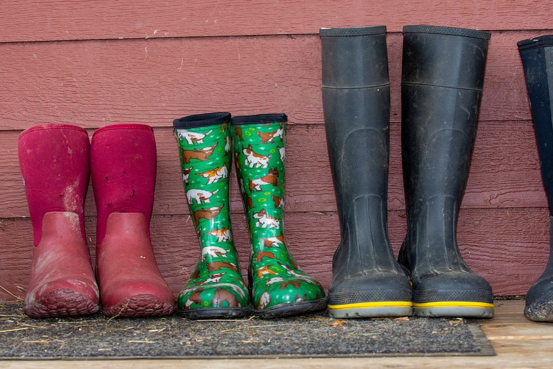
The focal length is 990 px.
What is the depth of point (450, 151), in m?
1.339
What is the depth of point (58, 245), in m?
1.354
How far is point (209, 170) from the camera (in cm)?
136.8
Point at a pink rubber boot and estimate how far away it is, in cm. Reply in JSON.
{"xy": [58, 221], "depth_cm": 137.4}
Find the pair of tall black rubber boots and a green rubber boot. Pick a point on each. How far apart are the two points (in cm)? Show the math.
Pair of tall black rubber boots: pixel (424, 169), depth ~ 134.8 cm
Green rubber boot: pixel (209, 219), depth ~ 137.6 cm
Difference in the image plane ~ 30.1 cm
Depth difference = 137.6 - 134.8 = 2.8 cm
Distance = sqrt(difference in the image plane**2 + depth difference**2) = sqrt(30.1**2 + 2.8**2) = 30.2 cm
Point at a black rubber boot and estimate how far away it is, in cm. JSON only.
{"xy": [360, 174], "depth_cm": 133.4}
